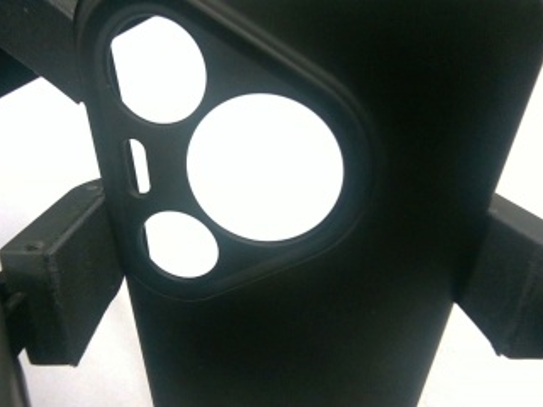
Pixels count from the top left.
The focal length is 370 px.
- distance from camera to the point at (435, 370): 7.2 inches
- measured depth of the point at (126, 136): 3.0 inches
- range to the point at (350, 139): 2.8 inches
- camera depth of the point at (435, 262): 3.2 inches
